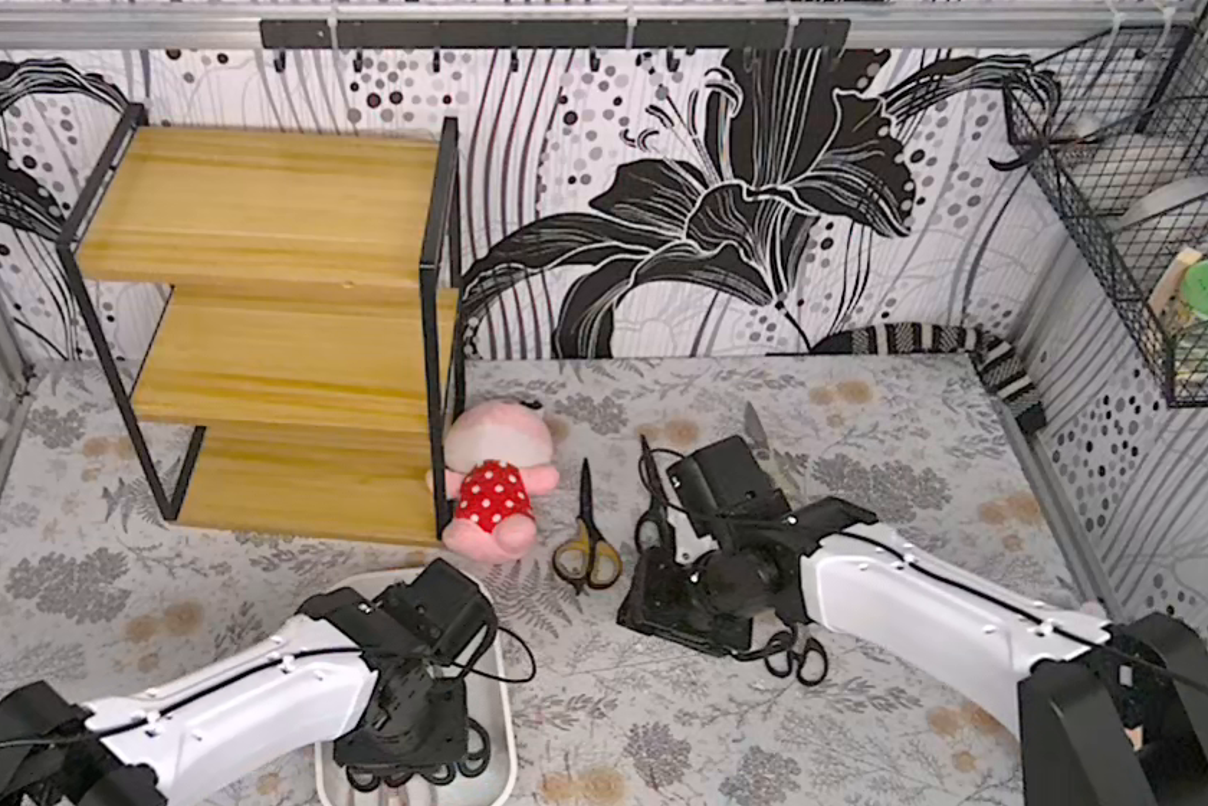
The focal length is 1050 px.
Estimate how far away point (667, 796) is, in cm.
90.7
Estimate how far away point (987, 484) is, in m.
1.128
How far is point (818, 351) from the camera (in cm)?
125.4
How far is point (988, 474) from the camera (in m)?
1.137
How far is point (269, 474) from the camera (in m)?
1.114
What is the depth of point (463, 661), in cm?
75.0
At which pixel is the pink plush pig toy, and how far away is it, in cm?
(498, 454), 107.9 cm
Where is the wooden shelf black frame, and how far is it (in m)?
(273, 315), 1.064 m
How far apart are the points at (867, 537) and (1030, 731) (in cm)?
17.6
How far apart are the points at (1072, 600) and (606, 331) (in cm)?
56.2
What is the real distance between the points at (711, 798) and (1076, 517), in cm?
57.2
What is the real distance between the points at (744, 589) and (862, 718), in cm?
33.2
